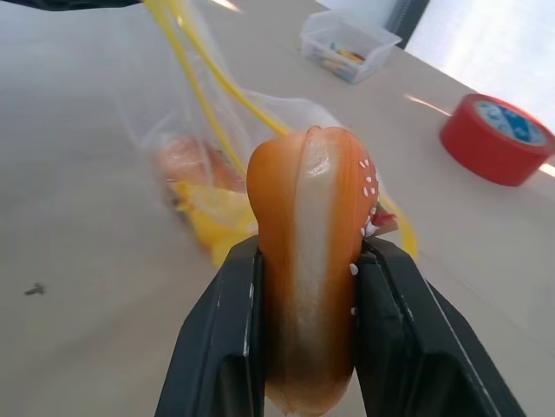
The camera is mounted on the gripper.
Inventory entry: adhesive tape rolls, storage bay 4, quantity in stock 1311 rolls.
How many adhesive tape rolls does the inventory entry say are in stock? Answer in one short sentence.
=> The entry lists 1311 rolls in stock.
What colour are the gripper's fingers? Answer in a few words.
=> Black or dark grey
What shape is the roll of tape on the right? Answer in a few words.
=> A short, round cylinder
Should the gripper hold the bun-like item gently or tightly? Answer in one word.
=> Gently
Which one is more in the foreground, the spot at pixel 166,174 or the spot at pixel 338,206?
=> spot at pixel 338,206
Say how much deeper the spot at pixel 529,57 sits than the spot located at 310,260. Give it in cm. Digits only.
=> 57
